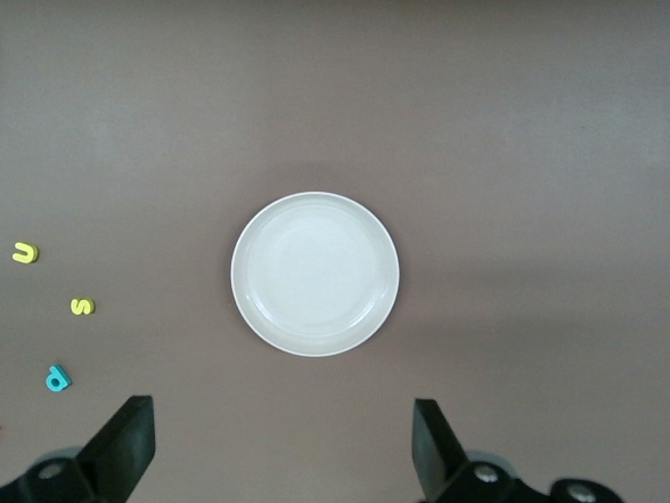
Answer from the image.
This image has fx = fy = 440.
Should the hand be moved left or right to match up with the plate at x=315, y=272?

right

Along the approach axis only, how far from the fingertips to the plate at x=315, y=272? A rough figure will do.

approximately 0.37 m

